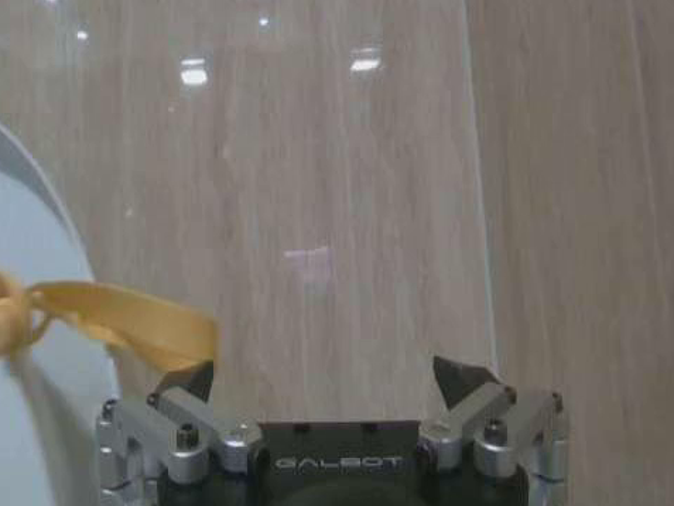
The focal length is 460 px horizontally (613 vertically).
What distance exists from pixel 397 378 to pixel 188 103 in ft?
1.15

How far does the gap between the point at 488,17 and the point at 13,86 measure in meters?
0.57

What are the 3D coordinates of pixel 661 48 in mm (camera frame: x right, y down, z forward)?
(214, -101, 310)

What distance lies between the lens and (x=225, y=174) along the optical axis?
535mm

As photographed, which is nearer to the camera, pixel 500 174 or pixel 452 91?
pixel 500 174

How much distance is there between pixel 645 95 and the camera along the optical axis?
12.80 inches

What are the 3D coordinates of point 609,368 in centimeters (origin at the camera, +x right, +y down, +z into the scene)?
(21.5, 6.8, 37.6)

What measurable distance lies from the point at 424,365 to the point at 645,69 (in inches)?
12.49

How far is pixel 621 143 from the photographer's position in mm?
349

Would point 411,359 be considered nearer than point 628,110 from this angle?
No

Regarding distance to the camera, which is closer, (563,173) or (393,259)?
(563,173)

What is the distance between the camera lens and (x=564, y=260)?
425mm

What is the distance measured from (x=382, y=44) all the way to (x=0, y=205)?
1.475ft

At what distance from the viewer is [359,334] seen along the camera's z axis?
1.780 ft

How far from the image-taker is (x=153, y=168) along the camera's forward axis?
20.68 inches

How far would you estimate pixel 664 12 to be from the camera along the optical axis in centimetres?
30.5

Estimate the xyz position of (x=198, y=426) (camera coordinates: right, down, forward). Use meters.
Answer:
(-0.042, 0.039, 0.137)

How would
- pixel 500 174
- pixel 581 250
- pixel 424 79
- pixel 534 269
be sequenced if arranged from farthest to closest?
pixel 424 79 > pixel 500 174 > pixel 534 269 > pixel 581 250

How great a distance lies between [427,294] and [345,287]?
0.324ft

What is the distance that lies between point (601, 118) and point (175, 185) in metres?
0.43

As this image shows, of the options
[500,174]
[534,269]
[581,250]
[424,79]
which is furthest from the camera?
[424,79]

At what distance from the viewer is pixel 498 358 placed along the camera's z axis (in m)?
0.55

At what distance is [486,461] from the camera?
0.442 ft
